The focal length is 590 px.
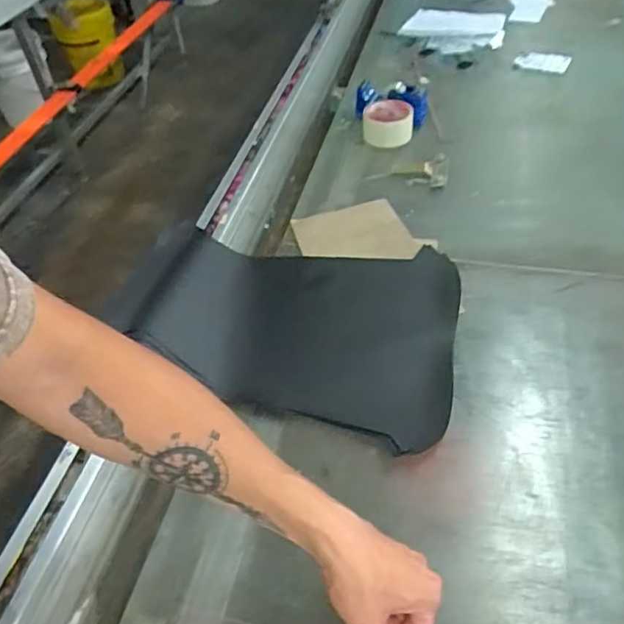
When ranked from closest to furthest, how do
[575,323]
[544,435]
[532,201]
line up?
[544,435] < [575,323] < [532,201]

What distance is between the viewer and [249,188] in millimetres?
944

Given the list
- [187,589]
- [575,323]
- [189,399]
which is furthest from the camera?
[575,323]

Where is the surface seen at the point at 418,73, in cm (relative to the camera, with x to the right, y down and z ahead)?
(20.2, -45.4, 112.1)

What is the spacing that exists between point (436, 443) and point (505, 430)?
0.079 meters

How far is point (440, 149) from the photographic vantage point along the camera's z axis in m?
0.958

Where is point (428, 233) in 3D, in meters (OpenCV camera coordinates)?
(0.168, -0.113, 0.848)

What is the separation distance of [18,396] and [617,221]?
0.794m

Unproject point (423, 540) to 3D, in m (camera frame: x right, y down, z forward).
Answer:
(0.106, 0.217, 0.563)

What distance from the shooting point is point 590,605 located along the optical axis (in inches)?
20.17

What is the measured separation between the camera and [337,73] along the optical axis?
1113 mm

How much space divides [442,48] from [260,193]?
0.534m

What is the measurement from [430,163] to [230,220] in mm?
327

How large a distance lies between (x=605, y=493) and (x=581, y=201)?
498 millimetres

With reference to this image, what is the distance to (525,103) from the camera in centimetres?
105.7

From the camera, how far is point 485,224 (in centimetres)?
85.2

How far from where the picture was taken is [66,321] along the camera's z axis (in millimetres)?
375

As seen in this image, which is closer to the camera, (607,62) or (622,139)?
(622,139)

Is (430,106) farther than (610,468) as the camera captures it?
Yes

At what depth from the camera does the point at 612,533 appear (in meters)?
0.550

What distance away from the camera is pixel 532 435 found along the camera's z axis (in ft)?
2.042

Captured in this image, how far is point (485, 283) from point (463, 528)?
0.332 m

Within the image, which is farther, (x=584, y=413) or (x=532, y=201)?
(x=532, y=201)
